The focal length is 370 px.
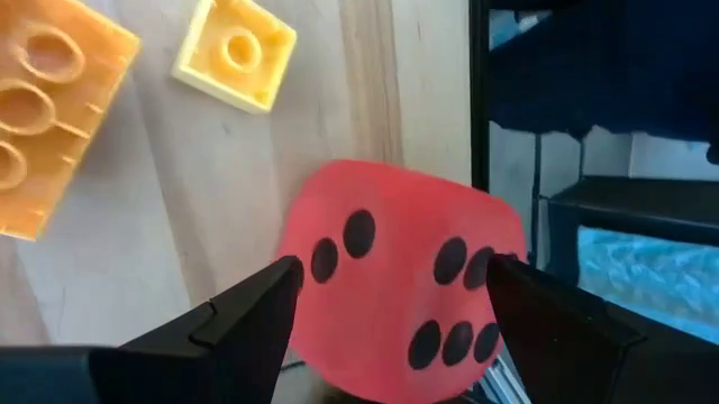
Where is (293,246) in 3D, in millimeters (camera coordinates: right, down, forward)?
(-29, 17, 154)

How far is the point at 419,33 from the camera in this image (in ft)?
0.67

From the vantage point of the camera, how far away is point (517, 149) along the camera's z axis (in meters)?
1.73

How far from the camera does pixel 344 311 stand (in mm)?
126

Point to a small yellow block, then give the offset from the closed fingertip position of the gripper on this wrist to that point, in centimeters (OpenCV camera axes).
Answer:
(234, 52), offset (-5.5, -7.3, 1.7)

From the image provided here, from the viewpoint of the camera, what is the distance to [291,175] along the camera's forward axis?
170 millimetres

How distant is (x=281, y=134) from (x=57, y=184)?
84mm

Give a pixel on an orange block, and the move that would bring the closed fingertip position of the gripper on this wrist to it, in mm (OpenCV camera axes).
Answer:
[45, 107], offset (-97, -46, -11)

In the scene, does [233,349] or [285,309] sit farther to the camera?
[285,309]

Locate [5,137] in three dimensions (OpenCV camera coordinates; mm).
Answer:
(-94, -18, 95)

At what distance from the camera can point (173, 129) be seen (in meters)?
0.14

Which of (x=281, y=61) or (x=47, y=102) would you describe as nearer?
(x=47, y=102)

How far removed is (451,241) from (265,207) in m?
0.09

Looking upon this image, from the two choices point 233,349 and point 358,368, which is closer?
point 233,349

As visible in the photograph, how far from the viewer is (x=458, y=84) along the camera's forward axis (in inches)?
9.14

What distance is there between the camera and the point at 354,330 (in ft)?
0.40

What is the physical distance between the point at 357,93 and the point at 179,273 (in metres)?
0.12

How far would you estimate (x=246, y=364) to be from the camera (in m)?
0.07

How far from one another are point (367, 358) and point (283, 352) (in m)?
0.04
